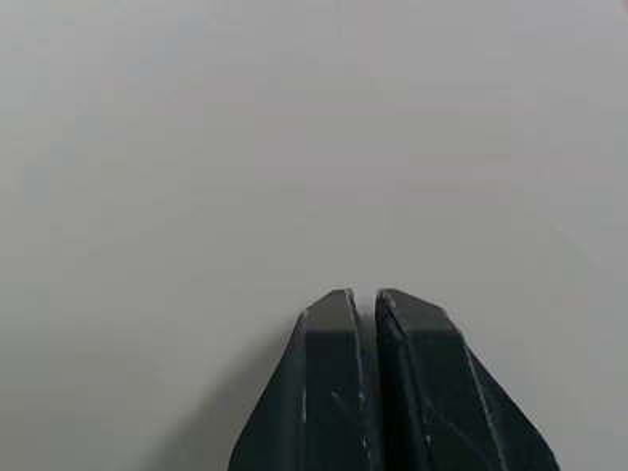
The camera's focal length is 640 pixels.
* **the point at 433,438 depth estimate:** 64 mm.
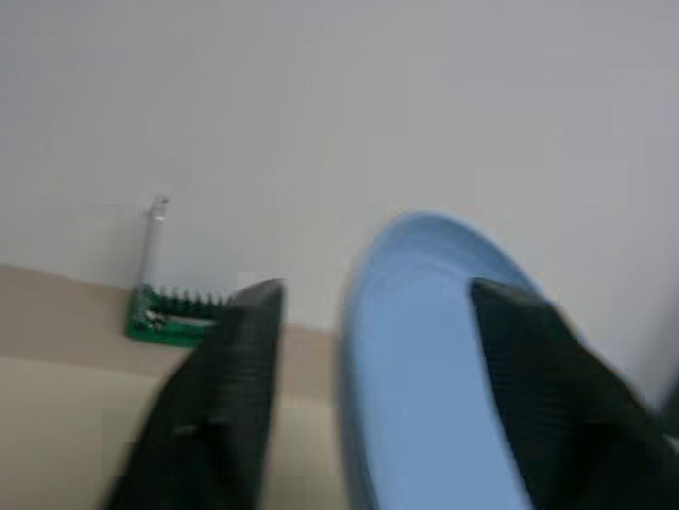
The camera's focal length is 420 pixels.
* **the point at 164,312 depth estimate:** 540 mm.
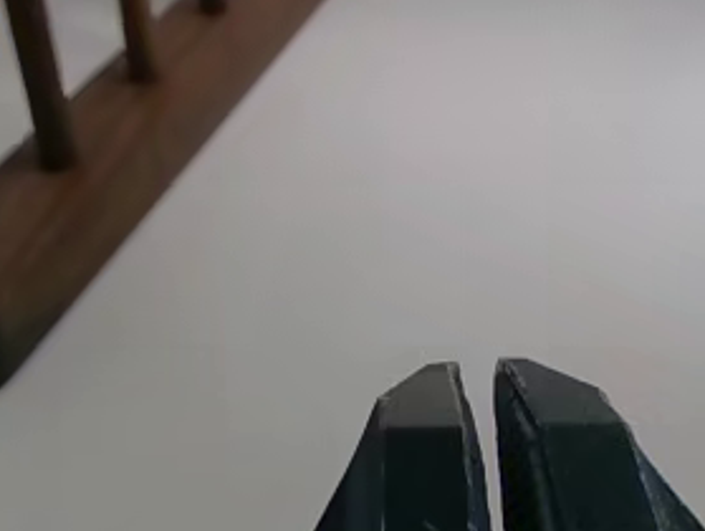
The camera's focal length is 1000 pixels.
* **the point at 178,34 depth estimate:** 255 mm.
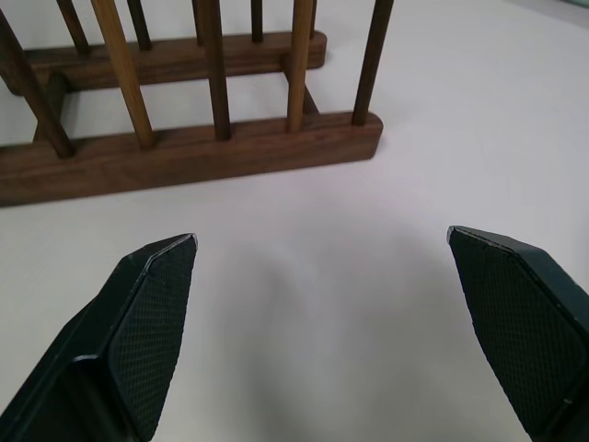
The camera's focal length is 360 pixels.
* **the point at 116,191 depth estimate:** 185 mm.
